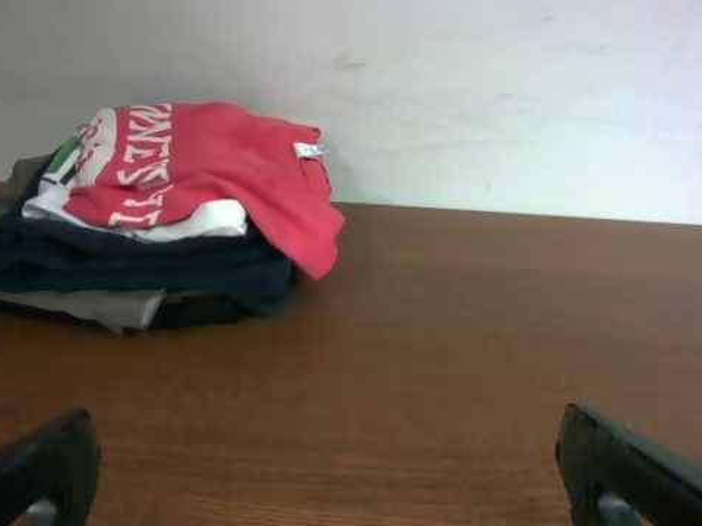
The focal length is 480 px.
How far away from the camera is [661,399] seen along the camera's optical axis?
35.0 centimetres

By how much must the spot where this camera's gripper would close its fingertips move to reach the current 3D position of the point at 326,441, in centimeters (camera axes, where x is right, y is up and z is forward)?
(-1.1, -7.9, 20.3)

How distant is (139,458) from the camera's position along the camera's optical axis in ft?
0.910

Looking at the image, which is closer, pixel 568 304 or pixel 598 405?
pixel 598 405

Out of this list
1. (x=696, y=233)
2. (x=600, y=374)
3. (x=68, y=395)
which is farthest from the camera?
(x=696, y=233)

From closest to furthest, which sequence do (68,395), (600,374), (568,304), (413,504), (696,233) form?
1. (413,504)
2. (68,395)
3. (600,374)
4. (568,304)
5. (696,233)

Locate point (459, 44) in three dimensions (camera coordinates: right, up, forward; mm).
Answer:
(122, 246, 539)

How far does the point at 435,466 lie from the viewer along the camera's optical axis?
0.942ft

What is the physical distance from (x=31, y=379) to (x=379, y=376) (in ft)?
0.821

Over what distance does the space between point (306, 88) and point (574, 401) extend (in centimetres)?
43.8

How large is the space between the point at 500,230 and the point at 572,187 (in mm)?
116

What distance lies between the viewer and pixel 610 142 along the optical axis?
0.581 m

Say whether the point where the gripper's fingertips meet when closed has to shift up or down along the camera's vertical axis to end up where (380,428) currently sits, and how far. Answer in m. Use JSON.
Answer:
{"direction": "down", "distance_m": 0.074}

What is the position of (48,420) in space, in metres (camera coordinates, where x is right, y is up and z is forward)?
(-0.195, -0.102, 0.297)

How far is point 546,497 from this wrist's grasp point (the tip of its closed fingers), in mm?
237

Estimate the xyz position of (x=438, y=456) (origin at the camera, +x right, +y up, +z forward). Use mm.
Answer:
(54, -120, 295)

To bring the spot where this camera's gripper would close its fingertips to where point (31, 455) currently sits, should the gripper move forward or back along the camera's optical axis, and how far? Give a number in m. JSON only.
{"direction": "back", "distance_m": 0.022}

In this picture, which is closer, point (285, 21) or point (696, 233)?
point (285, 21)

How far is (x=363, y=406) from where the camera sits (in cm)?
32.5

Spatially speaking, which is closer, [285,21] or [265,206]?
[265,206]

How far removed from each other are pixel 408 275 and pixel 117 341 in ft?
0.893

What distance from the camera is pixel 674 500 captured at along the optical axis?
2.60 inches

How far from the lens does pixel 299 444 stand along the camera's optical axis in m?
0.295

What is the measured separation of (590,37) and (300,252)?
1.352ft

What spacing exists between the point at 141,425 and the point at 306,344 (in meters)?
0.134

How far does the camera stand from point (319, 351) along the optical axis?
1.222 ft

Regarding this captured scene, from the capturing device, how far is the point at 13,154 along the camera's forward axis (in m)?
0.628
